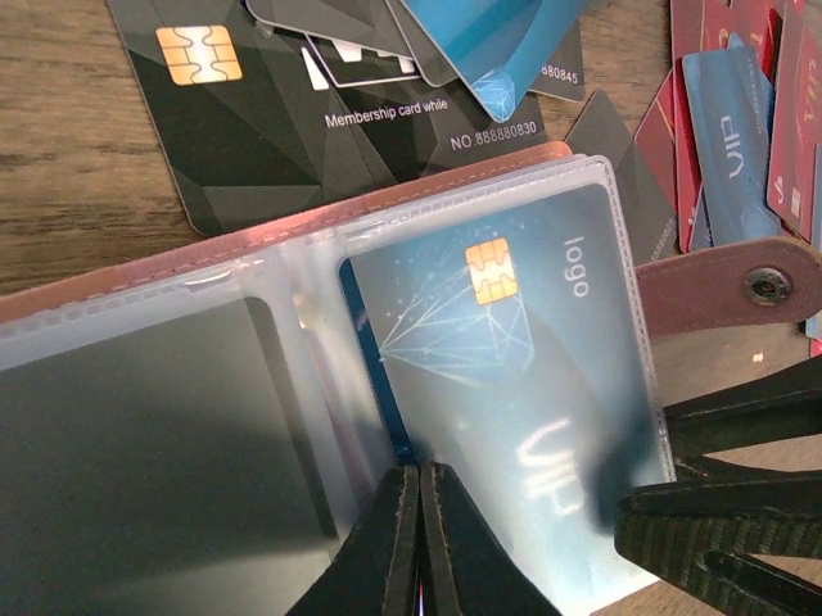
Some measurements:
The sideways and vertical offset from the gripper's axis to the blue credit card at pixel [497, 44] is 1.7cm right and 7.9cm up.
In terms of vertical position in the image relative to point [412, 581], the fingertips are further up.
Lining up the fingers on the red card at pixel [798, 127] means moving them 15.8cm right and 5.4cm up.
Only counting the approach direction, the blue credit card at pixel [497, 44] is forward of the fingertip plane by 5.2cm.
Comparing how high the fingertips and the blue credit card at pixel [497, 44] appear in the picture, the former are lower.
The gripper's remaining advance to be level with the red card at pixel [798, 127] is 14.9cm.
